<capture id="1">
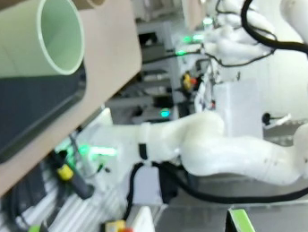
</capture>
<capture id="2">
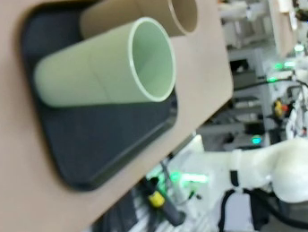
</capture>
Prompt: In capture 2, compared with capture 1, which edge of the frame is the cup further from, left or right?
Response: left

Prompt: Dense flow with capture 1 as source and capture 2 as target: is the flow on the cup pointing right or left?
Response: right

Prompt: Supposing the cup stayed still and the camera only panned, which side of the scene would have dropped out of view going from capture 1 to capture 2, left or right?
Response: right

